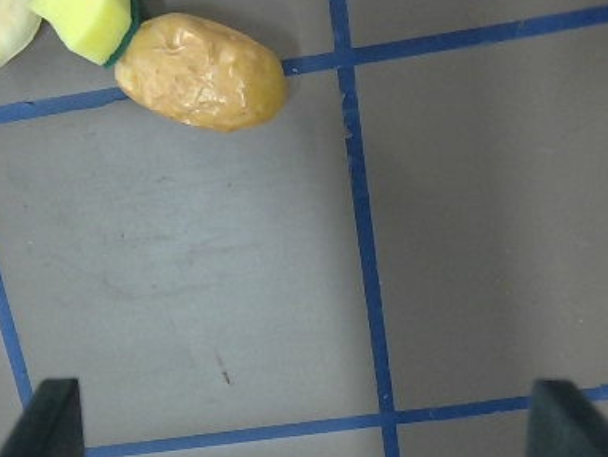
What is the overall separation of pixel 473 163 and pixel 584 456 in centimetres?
33.6

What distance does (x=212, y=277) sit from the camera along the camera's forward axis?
454 mm

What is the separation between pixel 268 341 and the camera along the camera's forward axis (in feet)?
1.52

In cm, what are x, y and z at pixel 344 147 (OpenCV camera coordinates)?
(2.4, -4.8, 43.9)

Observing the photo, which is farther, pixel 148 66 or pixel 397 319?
pixel 397 319

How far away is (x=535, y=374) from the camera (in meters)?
0.47

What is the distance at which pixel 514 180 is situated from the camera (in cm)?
44.5

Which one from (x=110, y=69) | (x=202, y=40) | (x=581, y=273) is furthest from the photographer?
(x=581, y=273)

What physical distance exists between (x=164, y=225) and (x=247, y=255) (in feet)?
0.18

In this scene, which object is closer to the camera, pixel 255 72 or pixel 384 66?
pixel 255 72

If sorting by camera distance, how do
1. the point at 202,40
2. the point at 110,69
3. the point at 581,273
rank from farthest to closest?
the point at 581,273
the point at 110,69
the point at 202,40

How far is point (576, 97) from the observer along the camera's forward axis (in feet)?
1.43

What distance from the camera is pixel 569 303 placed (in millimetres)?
461

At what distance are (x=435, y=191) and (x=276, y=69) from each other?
12.4cm

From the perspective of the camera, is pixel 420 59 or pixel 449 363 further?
pixel 449 363

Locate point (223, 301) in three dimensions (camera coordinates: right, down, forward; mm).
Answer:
(-50, 46, 457)

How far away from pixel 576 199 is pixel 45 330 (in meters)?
0.34

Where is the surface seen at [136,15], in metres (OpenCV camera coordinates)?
(-0.091, -0.115, 0.392)

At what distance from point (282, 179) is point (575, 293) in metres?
0.19

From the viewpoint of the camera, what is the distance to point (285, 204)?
0.45 metres

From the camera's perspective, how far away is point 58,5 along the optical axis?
379 mm

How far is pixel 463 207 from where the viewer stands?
17.63 inches

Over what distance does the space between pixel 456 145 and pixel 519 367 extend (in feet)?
0.47
